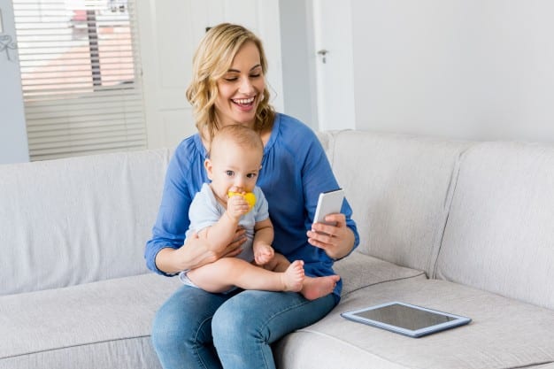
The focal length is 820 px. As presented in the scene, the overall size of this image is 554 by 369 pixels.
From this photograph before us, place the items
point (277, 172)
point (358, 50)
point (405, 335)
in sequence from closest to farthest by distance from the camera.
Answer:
1. point (405, 335)
2. point (277, 172)
3. point (358, 50)

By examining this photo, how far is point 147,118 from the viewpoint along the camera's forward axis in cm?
520

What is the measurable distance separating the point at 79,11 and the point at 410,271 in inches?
132

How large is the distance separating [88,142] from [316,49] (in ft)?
5.15

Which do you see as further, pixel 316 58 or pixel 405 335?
pixel 316 58

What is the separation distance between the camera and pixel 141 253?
2609 mm

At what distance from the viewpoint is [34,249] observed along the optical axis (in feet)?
8.26

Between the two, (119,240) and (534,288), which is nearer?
(534,288)

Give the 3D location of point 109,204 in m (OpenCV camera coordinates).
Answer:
(-0.54, 0.07, 2.61)

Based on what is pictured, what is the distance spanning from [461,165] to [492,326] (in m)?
0.66

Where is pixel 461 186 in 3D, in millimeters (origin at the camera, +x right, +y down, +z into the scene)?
(526, 5, 2326)

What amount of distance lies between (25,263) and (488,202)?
1.39m

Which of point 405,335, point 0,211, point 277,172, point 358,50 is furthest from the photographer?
point 358,50

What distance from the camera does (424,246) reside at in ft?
7.93

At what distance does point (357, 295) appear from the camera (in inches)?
85.4

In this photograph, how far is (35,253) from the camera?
252 cm

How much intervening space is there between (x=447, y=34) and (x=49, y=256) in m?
1.53

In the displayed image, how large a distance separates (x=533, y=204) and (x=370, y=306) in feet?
1.61

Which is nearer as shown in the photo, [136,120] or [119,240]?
[119,240]

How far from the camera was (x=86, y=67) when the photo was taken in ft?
16.8

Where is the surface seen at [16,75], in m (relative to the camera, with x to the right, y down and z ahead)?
(-1.44, -0.60, 4.51)

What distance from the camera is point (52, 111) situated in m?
5.07

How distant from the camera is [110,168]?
264 centimetres
